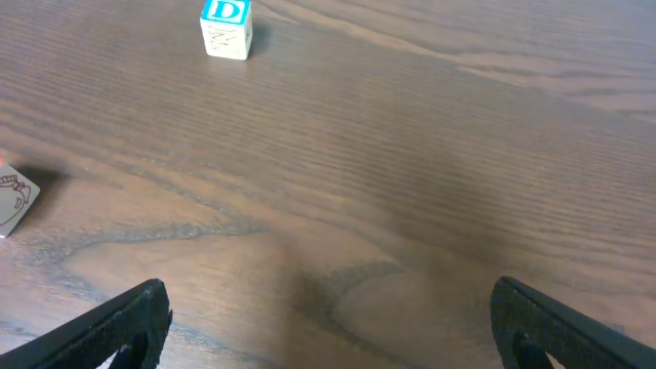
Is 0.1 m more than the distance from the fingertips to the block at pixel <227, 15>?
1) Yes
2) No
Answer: 2) No
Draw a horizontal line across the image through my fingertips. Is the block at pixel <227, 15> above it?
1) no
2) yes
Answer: 2) yes
